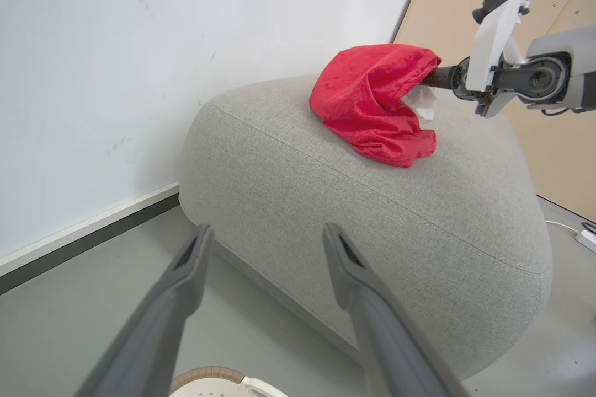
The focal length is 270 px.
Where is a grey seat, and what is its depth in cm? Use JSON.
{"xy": [349, 220], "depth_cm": 33.0}
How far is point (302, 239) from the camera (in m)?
0.370
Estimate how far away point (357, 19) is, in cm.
93.5
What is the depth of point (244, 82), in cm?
66.9
